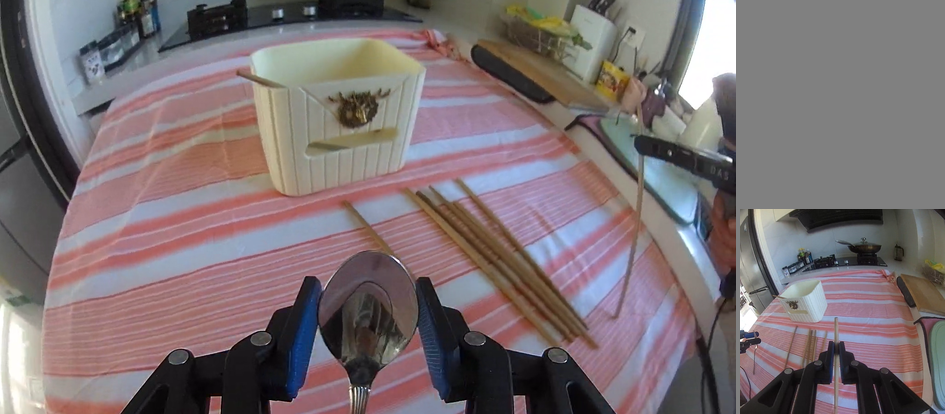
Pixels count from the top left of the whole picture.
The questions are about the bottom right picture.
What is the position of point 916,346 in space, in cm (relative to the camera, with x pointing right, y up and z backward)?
(23.2, -10.3, -22.3)

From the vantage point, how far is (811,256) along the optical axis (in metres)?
1.111

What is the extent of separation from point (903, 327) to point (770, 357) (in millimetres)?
486

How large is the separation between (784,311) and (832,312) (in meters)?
0.281

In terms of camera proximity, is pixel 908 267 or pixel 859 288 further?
pixel 908 267

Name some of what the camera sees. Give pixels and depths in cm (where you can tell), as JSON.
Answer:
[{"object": "fridge", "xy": [747, 272]}, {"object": "wooden cutting board", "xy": [924, 294]}, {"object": "dark roll", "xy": [906, 294], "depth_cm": 36.0}, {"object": "cream utensil holder", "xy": [805, 303], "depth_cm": 30.3}, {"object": "lidded pan", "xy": [864, 247], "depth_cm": 64.4}]

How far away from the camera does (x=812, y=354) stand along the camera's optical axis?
26.2 centimetres

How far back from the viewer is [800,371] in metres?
0.058

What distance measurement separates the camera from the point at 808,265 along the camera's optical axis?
1060mm

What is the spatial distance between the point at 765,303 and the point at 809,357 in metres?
1.302

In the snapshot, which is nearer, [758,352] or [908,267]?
[758,352]

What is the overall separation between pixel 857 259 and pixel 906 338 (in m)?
0.888

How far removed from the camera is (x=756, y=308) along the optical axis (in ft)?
4.234

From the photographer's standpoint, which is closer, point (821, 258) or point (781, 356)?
point (781, 356)

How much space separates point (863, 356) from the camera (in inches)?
9.52

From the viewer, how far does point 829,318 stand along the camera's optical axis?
374 mm

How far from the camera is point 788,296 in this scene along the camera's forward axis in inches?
14.83

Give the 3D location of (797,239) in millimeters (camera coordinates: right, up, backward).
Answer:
(-576, 999, -940)
